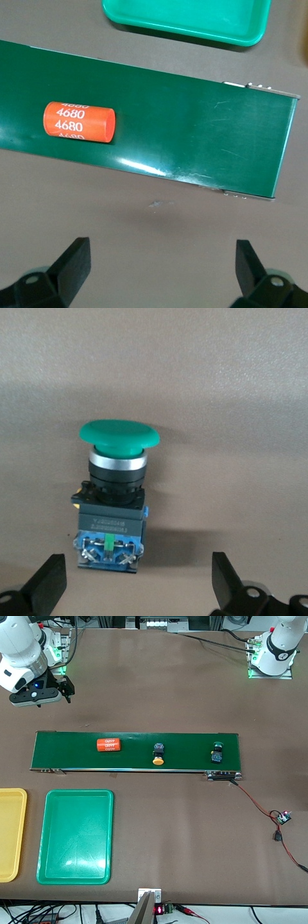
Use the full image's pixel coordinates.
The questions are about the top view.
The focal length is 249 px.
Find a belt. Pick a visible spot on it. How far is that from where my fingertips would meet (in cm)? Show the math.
Where the fingertips would meet: pixel (165, 245), depth ≈ 16.4 cm
Belt: pixel (168, 122), depth ≈ 35.3 cm
Forward = object depth - fingertip depth = 35.3 - 16.4 = 18.9 cm
Right of the fingertips ≈ -0.8 cm
Down from the fingertips ≈ -10.6 cm
Total distance = √(forward² + right² + down²) = √(18.9² + (-0.8)² + (-10.6)²) = 21.7 cm
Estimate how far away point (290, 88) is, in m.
0.42
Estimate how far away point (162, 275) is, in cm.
46.8
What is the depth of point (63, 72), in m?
0.34
